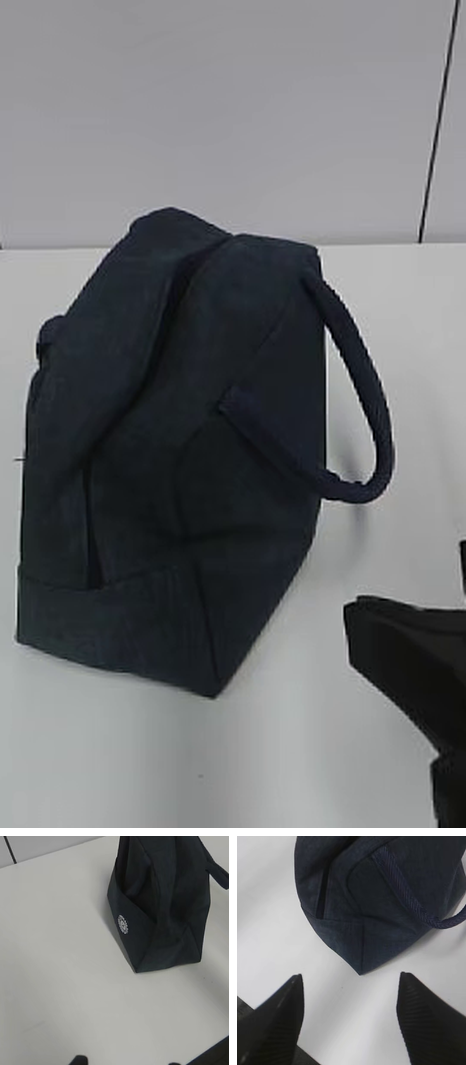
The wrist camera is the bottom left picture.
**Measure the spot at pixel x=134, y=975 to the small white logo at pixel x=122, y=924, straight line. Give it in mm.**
89

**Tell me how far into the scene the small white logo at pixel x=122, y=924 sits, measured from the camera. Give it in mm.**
418

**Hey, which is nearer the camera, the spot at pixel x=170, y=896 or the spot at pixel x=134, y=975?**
spot at pixel x=170, y=896

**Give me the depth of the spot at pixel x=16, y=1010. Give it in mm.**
391

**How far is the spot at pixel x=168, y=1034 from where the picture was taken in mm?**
368

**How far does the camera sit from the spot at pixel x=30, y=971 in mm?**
428

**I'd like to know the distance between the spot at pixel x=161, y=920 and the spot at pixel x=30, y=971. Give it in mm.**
238

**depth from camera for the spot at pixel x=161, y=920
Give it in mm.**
339

